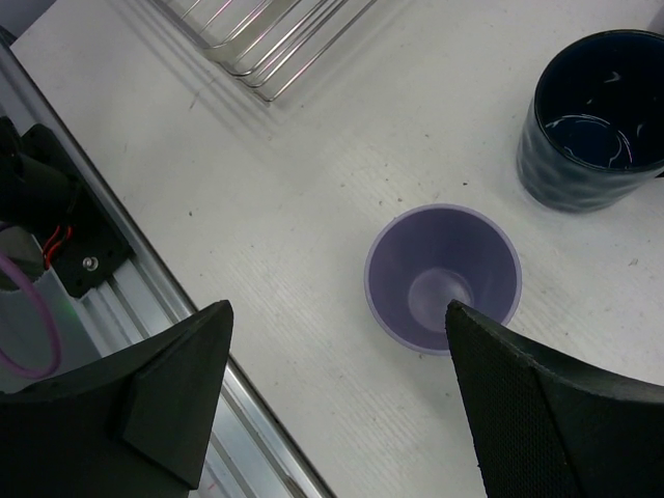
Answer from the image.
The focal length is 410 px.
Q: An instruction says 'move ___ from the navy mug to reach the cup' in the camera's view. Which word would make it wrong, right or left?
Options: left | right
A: right
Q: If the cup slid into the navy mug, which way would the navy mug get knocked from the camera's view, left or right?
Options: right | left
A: right
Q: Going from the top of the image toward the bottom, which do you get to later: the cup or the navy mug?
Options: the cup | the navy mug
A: the cup
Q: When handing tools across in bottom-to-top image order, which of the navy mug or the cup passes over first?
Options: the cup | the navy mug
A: the cup
